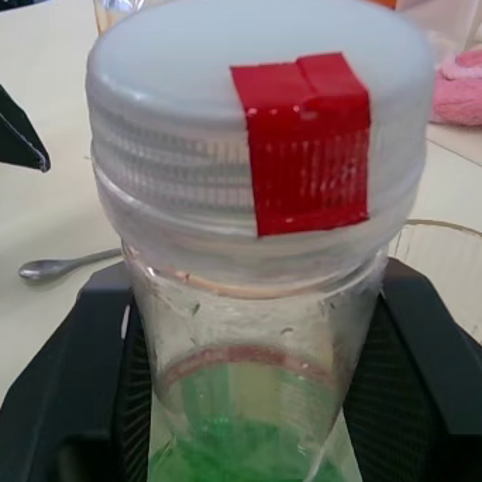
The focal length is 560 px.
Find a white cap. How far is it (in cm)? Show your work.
Pixel: (189, 199)
Edges: (93, 133), (424, 124)
Apparent span = sqrt((424 - 93)**2 + (133 - 124)**2) = 331 px
True span ~ 3.5 cm
Distance from the camera = focal length * true span / apparent span = 560 * 3.5 / 331 = 5.9 cm
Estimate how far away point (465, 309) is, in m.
0.190
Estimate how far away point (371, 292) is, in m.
0.068
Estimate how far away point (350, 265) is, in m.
0.061
